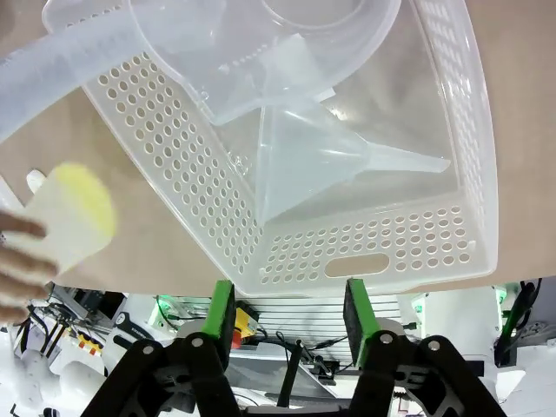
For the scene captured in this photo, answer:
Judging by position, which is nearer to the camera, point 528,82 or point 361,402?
point 361,402

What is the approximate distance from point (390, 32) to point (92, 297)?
196.1cm

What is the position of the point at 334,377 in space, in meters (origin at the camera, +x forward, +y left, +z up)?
(0.824, -0.157, -0.482)

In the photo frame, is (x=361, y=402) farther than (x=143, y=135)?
No

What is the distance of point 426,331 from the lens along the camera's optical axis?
0.467m

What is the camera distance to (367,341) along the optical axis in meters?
0.103

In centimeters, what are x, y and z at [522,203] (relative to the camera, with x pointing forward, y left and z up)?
(21.9, -21.2, 0.8)

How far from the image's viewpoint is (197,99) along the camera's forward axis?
0.241 meters

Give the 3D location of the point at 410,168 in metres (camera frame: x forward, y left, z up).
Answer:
(0.234, -0.103, 0.034)

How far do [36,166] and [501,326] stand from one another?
782 millimetres

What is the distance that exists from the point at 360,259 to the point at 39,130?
1.357ft

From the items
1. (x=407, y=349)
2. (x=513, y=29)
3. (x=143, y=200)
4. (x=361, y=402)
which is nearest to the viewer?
(x=361, y=402)

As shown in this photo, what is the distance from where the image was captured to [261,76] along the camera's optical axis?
0.216 metres

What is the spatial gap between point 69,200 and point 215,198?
0.441 ft

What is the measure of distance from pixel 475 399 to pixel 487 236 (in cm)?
13.7

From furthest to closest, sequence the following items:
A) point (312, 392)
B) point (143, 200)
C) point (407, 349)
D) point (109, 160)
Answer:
point (312, 392) → point (143, 200) → point (109, 160) → point (407, 349)

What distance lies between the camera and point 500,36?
5.73 inches

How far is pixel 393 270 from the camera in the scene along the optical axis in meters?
0.223

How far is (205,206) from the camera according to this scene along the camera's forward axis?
24.6 cm

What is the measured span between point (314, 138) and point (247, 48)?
0.087 meters

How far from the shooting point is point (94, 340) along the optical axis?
5.153 ft

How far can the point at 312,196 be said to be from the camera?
280mm
